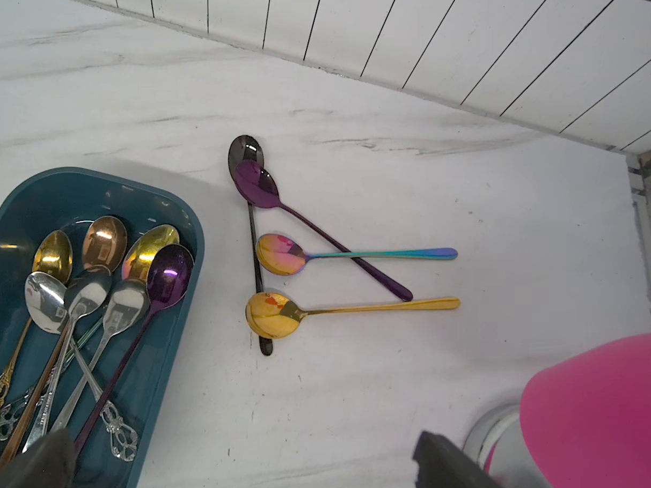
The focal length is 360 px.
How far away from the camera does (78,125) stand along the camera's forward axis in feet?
1.135

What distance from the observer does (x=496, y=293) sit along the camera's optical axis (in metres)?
0.404

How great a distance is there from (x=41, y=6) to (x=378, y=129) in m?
0.447

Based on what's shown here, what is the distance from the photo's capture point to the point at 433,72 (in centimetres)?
48.5

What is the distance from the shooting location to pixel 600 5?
15.99 inches

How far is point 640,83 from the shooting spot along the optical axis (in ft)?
1.514

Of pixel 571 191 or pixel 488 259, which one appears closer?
pixel 488 259

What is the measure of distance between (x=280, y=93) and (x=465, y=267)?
0.893 ft

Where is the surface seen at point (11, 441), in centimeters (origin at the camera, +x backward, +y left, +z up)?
(-22.4, 23.6, -14.1)

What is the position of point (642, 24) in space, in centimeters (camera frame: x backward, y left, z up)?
(-41.5, -28.3, 18.9)

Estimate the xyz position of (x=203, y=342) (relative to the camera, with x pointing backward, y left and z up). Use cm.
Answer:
(-30.2, 10.9, -8.2)

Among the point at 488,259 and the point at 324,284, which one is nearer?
the point at 324,284

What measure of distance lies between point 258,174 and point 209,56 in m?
0.182

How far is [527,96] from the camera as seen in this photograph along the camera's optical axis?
0.494m

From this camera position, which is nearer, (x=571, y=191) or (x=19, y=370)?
(x=19, y=370)

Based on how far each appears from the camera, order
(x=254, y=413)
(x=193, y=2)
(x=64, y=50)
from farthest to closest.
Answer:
(x=193, y=2) → (x=64, y=50) → (x=254, y=413)

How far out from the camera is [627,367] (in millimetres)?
196

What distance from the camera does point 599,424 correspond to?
199mm

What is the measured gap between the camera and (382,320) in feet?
1.176

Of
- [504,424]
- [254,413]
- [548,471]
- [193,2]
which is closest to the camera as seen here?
[548,471]

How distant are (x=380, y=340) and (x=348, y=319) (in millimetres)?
34

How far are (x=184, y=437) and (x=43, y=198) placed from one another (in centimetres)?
22.2

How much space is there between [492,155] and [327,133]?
19.6cm
